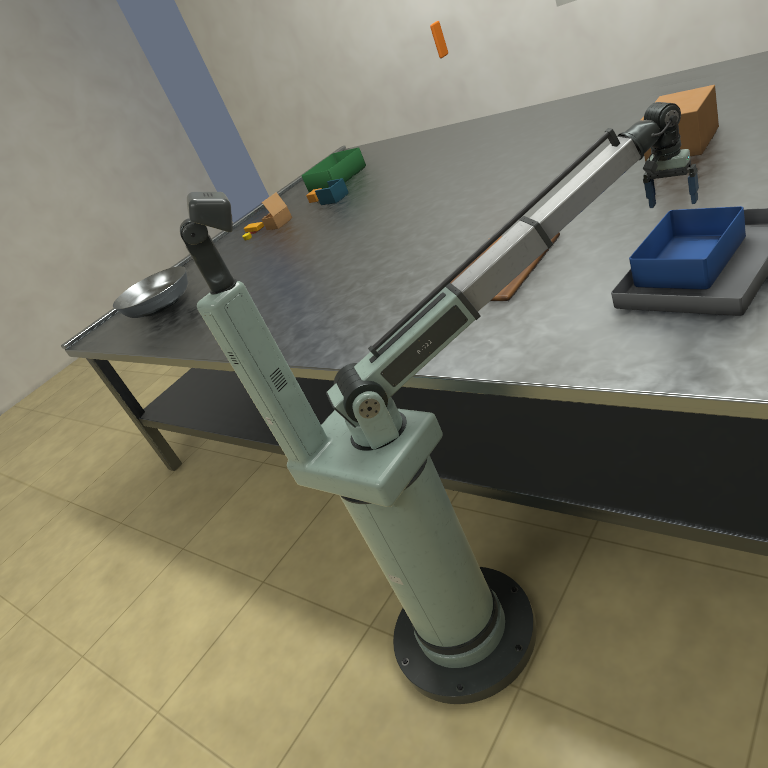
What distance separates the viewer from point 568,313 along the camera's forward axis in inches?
70.42

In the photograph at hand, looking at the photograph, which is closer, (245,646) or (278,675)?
(278,675)

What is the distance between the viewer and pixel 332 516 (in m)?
2.87

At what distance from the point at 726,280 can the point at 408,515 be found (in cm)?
101.1

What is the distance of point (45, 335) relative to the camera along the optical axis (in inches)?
227.28

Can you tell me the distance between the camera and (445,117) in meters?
4.54

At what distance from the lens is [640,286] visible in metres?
1.75

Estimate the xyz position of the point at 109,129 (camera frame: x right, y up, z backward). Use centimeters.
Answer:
(-260.6, 241.6, -608.8)

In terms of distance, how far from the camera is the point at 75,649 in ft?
9.16

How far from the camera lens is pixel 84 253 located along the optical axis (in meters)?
5.99

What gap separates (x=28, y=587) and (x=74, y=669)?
2.689ft

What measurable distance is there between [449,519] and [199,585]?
60.15 inches

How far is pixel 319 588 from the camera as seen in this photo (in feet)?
8.37

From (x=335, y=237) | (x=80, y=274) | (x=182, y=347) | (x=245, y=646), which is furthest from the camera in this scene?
(x=80, y=274)

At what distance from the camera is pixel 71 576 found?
10.626 feet

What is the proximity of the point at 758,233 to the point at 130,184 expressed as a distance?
5933mm

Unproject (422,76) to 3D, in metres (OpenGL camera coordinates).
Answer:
(0.267, 2.129, -4.441)

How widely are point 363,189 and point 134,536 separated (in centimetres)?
224.1

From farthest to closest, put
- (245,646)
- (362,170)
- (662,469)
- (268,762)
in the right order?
(362,170) → (245,646) → (268,762) → (662,469)

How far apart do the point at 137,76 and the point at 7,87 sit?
125.5cm

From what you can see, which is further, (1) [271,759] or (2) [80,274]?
(2) [80,274]

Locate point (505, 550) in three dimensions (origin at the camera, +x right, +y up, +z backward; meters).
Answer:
(0.447, -0.613, -2.361)

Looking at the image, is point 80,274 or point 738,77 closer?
point 738,77
